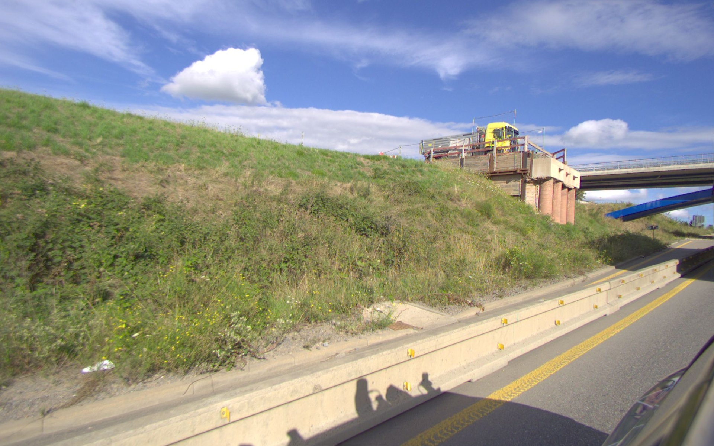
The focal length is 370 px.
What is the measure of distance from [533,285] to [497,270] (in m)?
1.01

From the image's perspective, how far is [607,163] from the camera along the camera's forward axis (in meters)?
45.8

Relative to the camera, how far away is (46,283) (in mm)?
5549

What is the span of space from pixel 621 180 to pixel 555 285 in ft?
159

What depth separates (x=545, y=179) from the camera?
2476 cm

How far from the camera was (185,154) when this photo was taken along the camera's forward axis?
46.7 ft

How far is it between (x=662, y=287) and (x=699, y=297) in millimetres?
1075

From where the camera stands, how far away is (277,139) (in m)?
21.4

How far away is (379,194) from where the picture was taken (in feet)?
57.0

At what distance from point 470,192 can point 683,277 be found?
35.2 ft

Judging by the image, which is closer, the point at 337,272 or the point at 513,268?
the point at 337,272

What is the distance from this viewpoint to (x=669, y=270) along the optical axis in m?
9.45

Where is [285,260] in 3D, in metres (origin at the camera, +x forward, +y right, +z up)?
(6.46, -1.16, -0.71)

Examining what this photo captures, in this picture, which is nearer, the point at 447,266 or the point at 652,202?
the point at 447,266

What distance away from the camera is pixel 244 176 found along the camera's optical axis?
14492 millimetres

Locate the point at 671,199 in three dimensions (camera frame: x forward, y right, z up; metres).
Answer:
(42.56, 36.82, 2.17)

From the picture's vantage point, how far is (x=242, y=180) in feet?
44.2

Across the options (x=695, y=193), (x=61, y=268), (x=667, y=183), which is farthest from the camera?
(x=667, y=183)

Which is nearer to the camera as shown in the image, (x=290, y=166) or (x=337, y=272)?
(x=337, y=272)

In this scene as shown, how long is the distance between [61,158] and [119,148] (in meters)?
1.94

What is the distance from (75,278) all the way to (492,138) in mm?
29672

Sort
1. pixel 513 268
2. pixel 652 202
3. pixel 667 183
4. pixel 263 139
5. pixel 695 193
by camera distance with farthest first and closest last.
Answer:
pixel 667 183 → pixel 652 202 → pixel 695 193 → pixel 263 139 → pixel 513 268

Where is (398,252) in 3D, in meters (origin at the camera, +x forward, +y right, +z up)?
(9.85, 1.24, -0.86)
